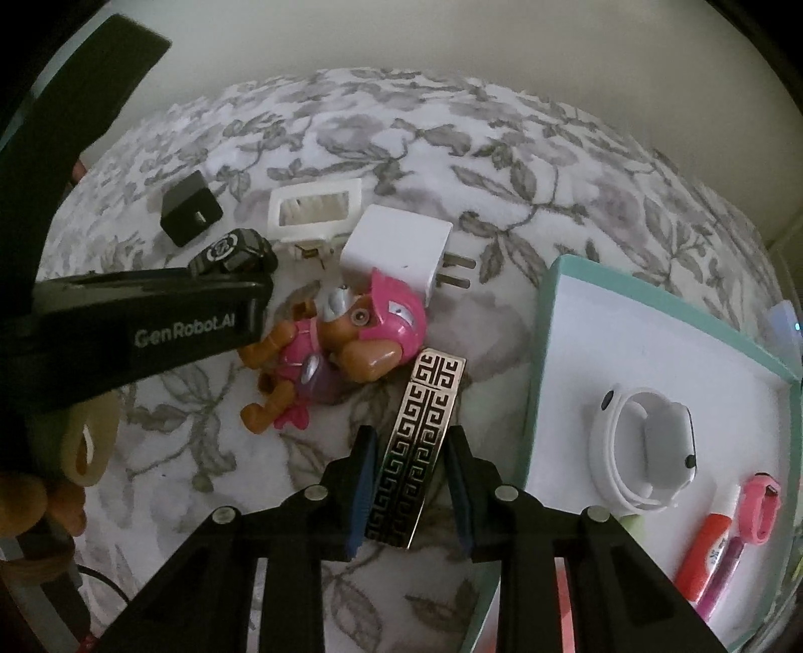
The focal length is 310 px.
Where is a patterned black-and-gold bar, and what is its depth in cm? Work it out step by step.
Location: (422, 422)
Edge pixels: (390, 440), (438, 455)
Span in pixels = sqrt((438 - 390)**2 + (455 - 440)**2) = 50 px
True span ~ 1.8 cm
Depth = focal length * true span / span in pixels = 310 * 1.8 / 50 = 11.2 cm
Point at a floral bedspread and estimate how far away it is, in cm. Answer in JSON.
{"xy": [531, 180], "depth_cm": 17.3}
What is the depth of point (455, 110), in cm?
21.7
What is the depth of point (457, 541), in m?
0.110
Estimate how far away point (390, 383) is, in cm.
13.3
